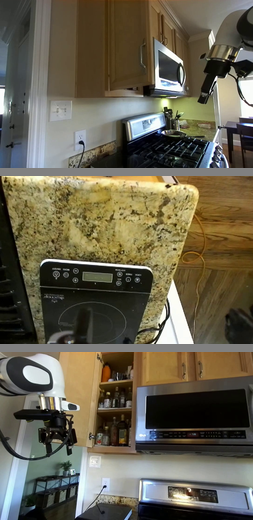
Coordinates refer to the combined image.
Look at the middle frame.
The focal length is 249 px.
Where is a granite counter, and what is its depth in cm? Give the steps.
Location: (99, 222)
Edge pixels: (20, 260), (187, 232)
Size in the image = sqrt((187 - 20)**2 + (260 - 232)**2) = 169 px
Real size ~ 43.8 cm
Depth = focal length * real size / size in the image = 249 * 43.8 / 169 = 64.5 cm
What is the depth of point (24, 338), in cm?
85.3
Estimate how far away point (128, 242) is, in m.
0.637
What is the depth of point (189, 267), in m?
1.945
